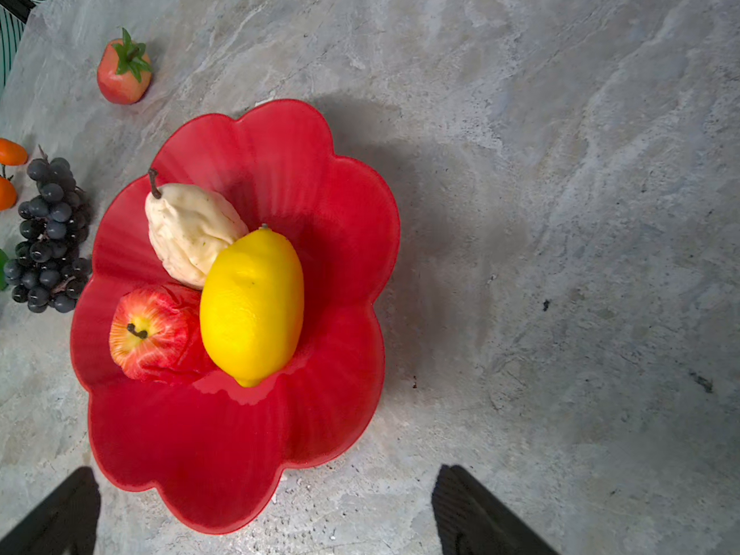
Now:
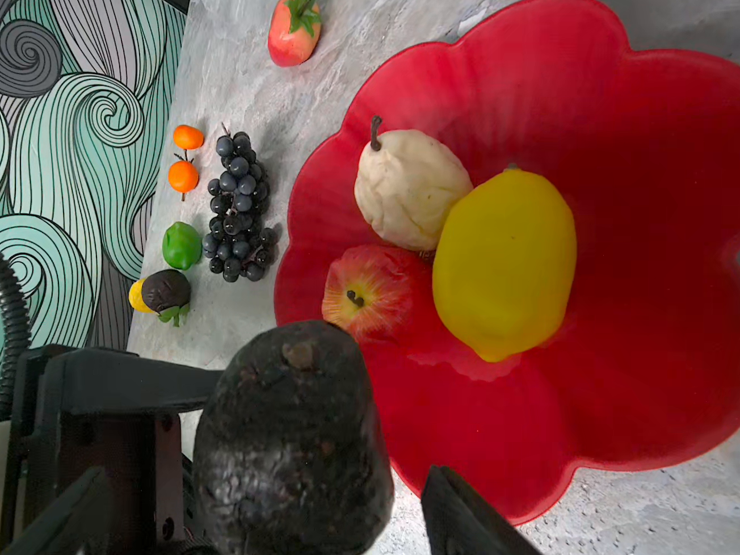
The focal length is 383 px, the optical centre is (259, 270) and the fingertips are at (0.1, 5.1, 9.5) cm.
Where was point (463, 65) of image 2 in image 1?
[244, 138]
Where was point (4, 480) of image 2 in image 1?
out of view
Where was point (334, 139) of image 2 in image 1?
[141, 181]
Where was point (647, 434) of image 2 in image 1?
[328, 437]
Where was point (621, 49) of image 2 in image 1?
[330, 151]
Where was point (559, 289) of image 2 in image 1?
[288, 327]
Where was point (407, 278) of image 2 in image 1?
[182, 313]
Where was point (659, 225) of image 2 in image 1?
[348, 281]
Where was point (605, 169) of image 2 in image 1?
[327, 236]
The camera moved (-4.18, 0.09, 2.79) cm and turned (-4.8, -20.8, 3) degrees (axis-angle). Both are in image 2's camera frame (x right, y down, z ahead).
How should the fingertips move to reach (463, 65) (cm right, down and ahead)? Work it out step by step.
Same point in image 1: (244, 138)
Lens distortion: small
Without the rotation = (244, 138) rotated by (4.8, 20.8, -3) degrees = (381, 90)
Disparity in x = 381 - 463 = -82 px
Pixels from centre = 381 - 259 = 122 px
Depth = (focal length × move right - pixels from centre × move ahead) / disparity = (383 × (-4.18) - 122 × 2.79) / (-82) = (-1600.94 - 340.38) / (-82) = -1941.32 / (-82) = 23.7 cm
Right of the camera ≈ 12.6 cm
Down from the camera ≈ -11.8 cm
Offset = (right, down, depth) - fingertips = (12.6, -11.8, 23.7) - (0.1, 5.1, 9.5) = (12.5, -16.9, 14.2) cm
Is that point where the fingertips would close? no
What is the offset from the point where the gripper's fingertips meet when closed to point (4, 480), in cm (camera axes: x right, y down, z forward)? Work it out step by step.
Same point in image 1: out of view, so can't triangulate
Depth ≈ 12.3 cm
Right of the camera ≈ -8.2 cm
Down from the camera ≈ 6.3 cm
Offset = (right, down, depth) - fingertips = (-8.2, 6.3, 12.3) - (0.1, 5.1, 9.5) = (-8.3, 1.2, 2.8) cm
Is that point where the fingertips would close? no
